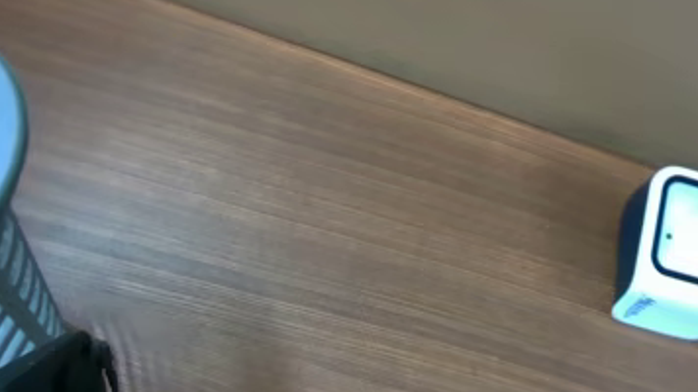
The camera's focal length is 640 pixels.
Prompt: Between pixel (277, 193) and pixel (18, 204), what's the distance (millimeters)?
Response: 203 millimeters.

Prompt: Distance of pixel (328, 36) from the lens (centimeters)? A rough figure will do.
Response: 63 centimeters.

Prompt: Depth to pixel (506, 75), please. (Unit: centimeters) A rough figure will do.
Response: 59 centimeters.

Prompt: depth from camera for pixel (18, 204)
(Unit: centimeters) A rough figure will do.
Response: 54 centimeters.

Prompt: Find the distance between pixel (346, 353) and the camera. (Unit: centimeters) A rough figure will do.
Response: 51 centimeters.

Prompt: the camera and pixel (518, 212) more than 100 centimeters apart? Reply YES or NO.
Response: NO.

